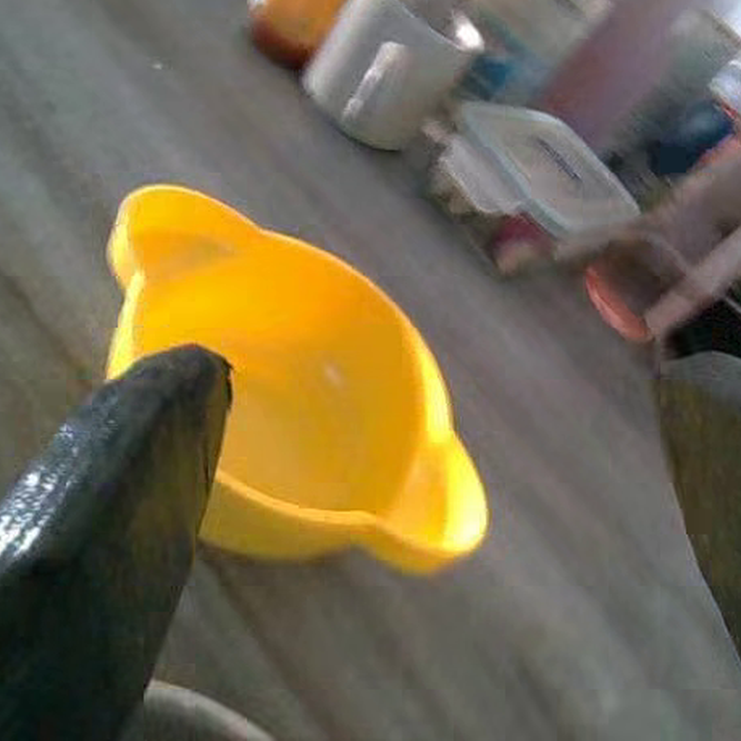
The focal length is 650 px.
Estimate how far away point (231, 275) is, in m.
0.21
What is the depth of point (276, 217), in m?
0.32
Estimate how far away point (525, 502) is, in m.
0.29
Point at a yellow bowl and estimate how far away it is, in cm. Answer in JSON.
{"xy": [289, 386], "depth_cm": 23.5}
